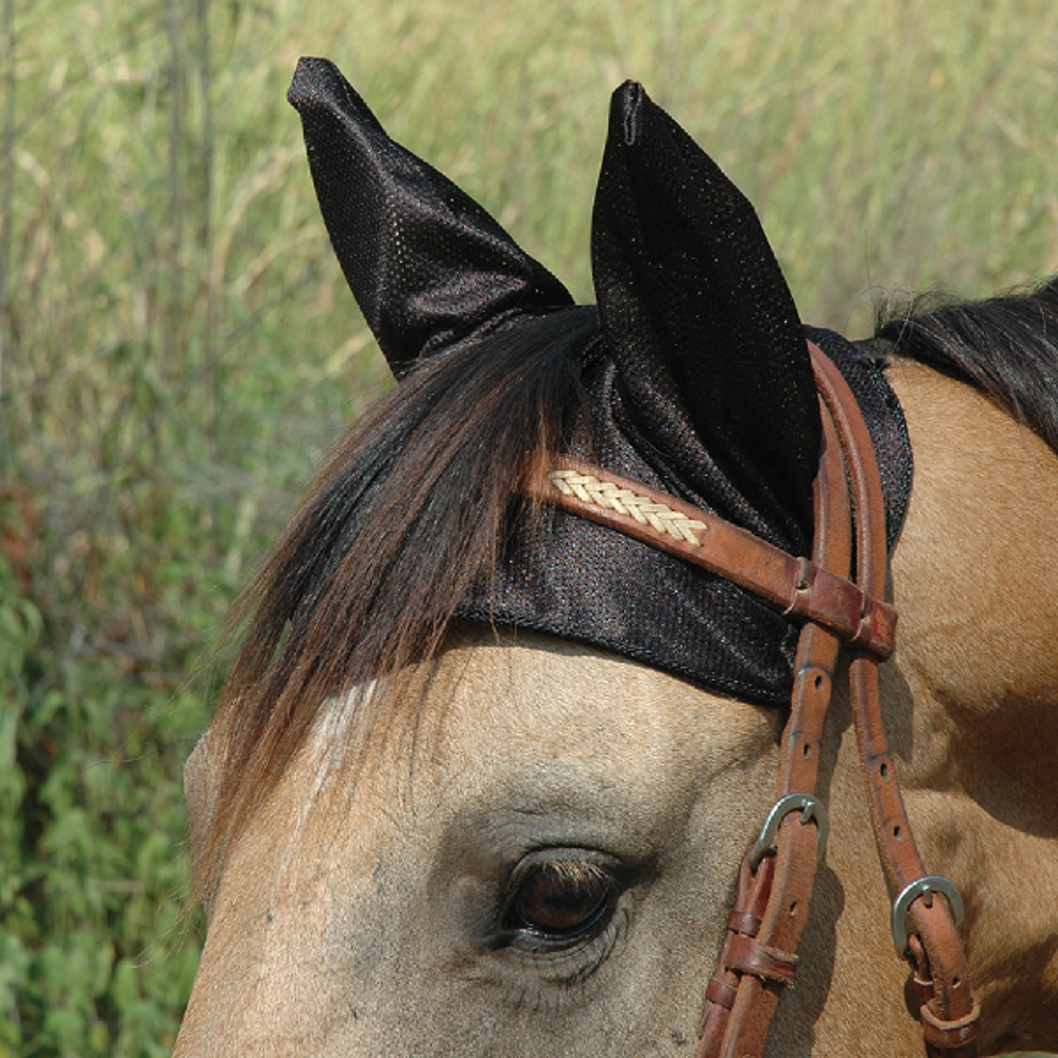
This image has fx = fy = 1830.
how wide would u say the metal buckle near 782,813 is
The width of the metal buckle near 782,813 is 2.7 cm.

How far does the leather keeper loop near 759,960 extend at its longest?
The true length of the leather keeper loop near 759,960, not its pixel size, is 2.6 cm.

